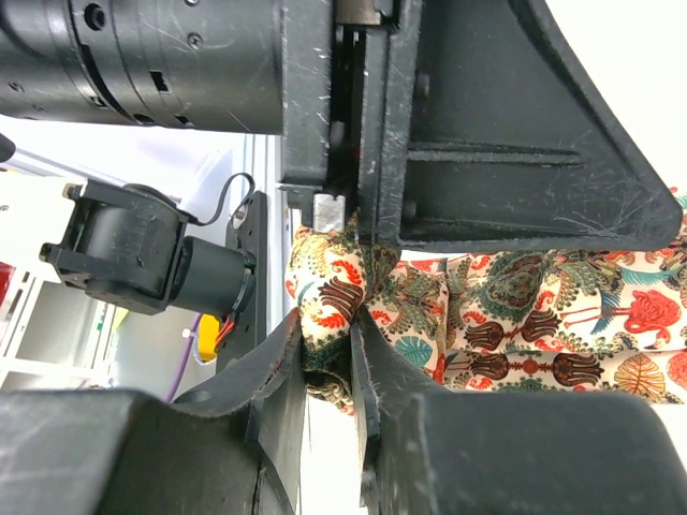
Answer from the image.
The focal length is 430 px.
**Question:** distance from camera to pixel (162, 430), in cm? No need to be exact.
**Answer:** ~4 cm

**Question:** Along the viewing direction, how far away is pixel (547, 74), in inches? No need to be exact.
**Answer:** ~4 in

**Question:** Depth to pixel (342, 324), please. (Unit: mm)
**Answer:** ~123 mm

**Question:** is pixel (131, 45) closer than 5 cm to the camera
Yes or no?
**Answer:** no

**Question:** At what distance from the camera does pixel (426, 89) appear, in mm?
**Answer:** ~102 mm

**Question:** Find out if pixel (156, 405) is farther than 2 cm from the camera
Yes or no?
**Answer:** yes

